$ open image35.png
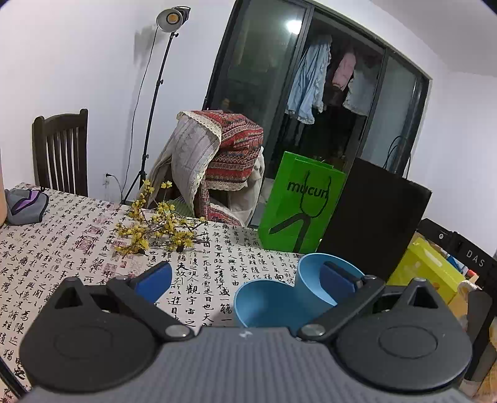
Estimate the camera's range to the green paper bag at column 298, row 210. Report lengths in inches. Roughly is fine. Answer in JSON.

{"value_in": 24}

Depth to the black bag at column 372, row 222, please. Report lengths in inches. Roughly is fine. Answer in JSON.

{"value_in": 23}

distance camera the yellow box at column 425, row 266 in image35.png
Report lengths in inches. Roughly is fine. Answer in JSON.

{"value_in": 19}

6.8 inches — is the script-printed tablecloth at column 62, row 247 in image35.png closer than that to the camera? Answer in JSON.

{"value": false}

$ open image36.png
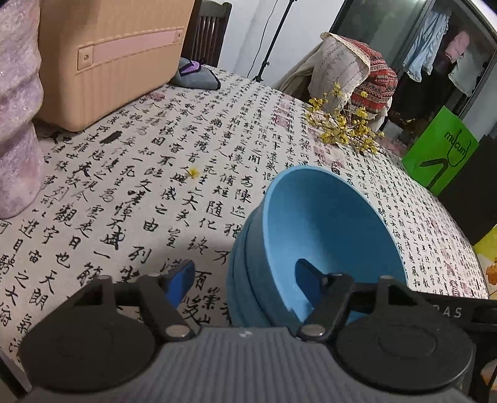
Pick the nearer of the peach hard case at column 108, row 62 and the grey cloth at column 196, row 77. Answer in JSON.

{"value": "peach hard case"}

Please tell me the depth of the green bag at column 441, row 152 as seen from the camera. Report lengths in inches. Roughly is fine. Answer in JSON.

{"value_in": 21}

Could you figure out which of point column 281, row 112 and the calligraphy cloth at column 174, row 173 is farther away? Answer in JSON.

{"value": "point column 281, row 112"}

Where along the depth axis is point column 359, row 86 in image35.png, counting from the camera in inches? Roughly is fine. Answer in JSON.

{"value_in": 96}

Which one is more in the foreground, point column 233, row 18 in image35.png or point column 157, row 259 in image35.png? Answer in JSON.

{"value": "point column 157, row 259 in image35.png"}

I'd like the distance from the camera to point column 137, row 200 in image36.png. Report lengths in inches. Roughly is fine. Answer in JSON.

{"value_in": 9}

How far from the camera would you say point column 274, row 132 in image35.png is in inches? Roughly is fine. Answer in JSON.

{"value_in": 79}

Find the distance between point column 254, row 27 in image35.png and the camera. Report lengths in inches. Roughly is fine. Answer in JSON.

{"value_in": 62}

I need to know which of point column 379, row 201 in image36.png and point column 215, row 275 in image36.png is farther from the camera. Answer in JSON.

{"value": "point column 379, row 201 in image36.png"}

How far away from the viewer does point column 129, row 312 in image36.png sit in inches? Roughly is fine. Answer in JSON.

{"value_in": 6}

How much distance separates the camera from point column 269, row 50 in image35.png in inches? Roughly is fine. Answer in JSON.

{"value_in": 66}

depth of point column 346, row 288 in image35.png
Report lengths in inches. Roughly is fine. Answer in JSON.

{"value_in": 4}

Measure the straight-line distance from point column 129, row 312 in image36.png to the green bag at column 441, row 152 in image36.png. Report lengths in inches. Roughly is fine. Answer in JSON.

{"value_in": 33}

